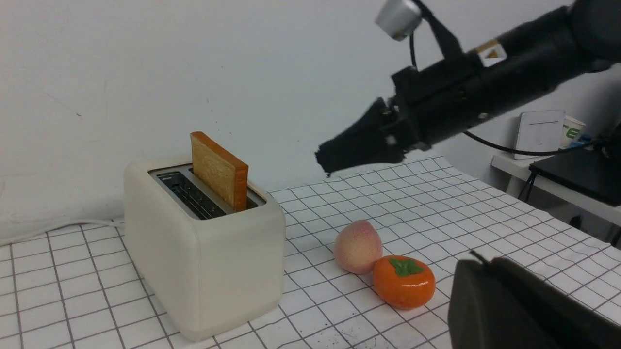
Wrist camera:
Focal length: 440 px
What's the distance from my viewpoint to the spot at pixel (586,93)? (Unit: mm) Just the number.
1427
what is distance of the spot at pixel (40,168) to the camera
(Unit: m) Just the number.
0.670
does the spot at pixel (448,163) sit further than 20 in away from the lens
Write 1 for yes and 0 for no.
1
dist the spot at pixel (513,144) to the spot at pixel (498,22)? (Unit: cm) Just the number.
41.3
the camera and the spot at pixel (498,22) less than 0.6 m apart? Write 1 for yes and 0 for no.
0
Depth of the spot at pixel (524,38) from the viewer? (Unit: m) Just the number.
0.332
